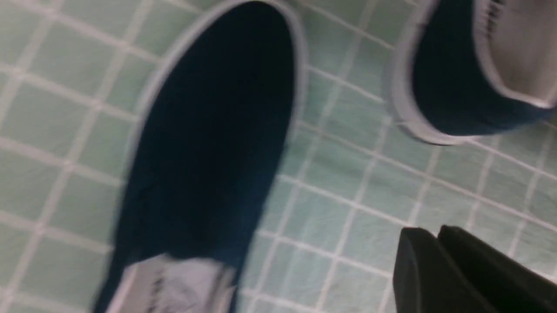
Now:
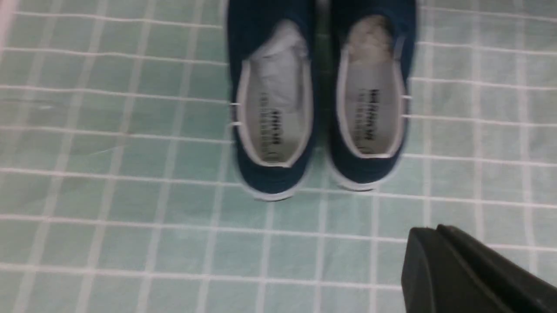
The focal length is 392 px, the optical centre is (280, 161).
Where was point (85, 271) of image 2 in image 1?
out of view
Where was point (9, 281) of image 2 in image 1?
out of view
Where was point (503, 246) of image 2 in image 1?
out of view
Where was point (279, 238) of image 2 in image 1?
out of view
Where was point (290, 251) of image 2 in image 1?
out of view
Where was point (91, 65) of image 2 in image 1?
out of view
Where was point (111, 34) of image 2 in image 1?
out of view
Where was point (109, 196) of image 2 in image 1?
out of view
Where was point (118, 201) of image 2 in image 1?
out of view
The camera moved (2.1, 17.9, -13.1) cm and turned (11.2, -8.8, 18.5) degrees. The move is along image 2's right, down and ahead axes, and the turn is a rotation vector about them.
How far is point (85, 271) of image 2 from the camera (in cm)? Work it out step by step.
Same point in image 1: out of view, so can't triangulate
Depth ≈ 32.9 cm
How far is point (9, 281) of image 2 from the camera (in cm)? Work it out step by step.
Same point in image 1: out of view, so can't triangulate
Depth ≈ 32.4 cm
